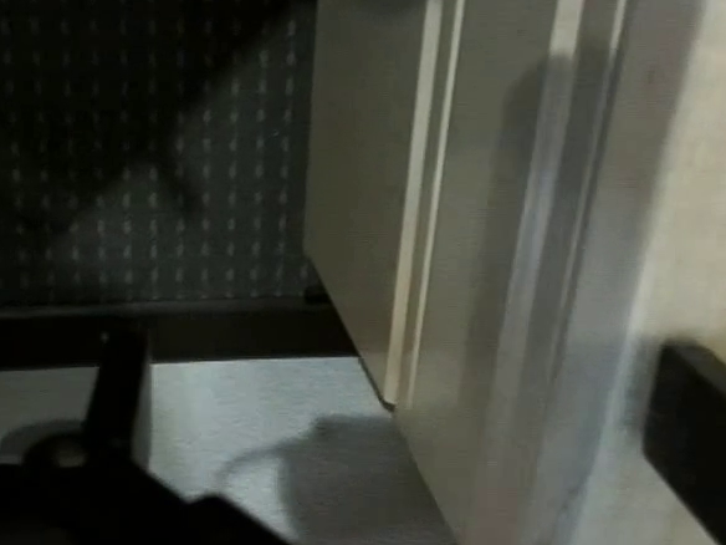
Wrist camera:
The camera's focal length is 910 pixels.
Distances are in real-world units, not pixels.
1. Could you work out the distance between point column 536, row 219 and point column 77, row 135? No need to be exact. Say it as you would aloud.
twenty-three inches
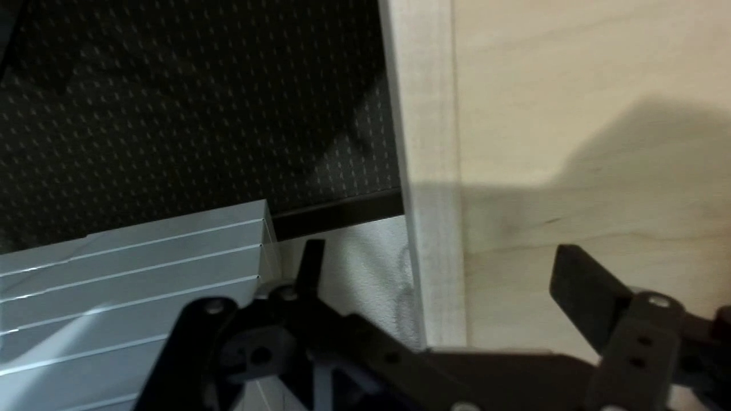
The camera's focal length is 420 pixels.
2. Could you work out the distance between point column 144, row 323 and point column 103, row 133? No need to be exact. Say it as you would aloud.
twenty inches
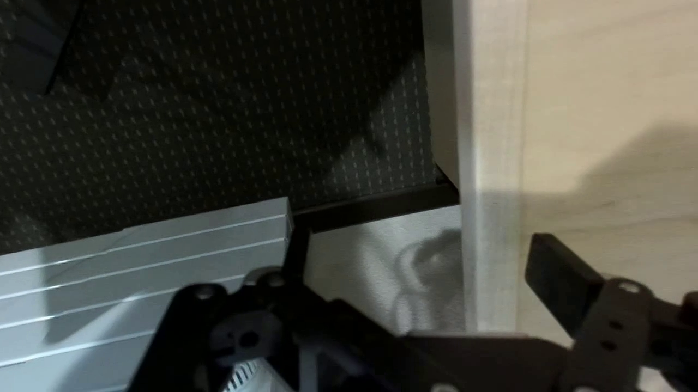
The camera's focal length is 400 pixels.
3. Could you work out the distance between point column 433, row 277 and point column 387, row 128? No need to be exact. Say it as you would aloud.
fourteen inches
